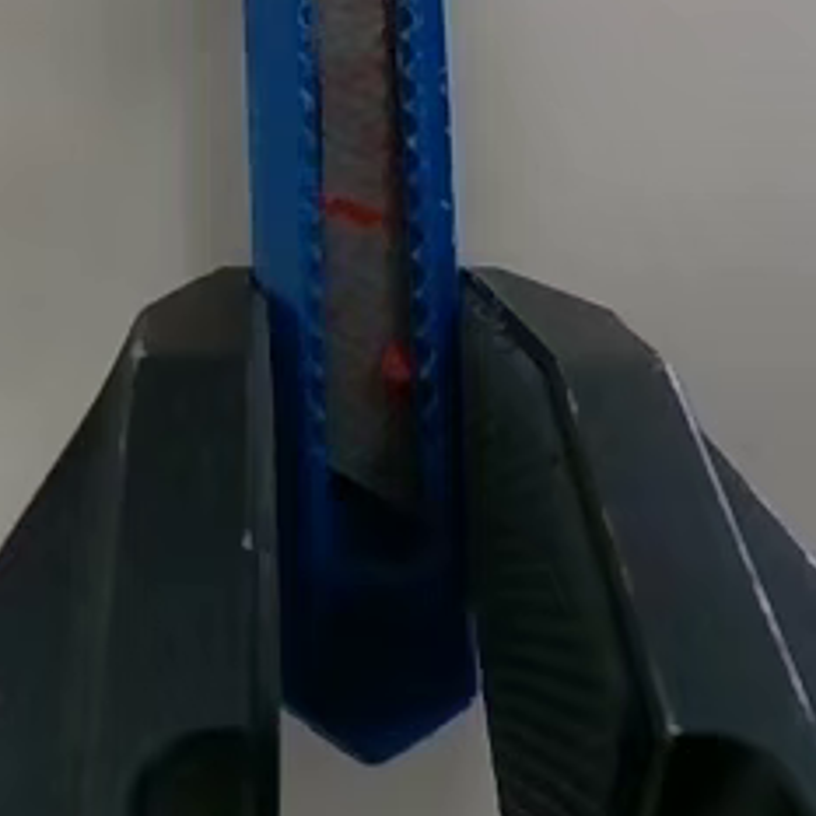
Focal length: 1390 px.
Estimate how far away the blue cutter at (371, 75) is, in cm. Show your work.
True size ≈ 1.4 cm
Opposite edges: (251, 81), (447, 72)
Apparent size = √((447 - 251)² + (81 - 72)²) = 196 px
Depth = focal length · true size / apparent size = 1390 · 1.4 / 196 = 9.9 cm
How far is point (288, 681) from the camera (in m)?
0.088
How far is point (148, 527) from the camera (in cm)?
6.7
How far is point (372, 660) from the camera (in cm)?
8.8
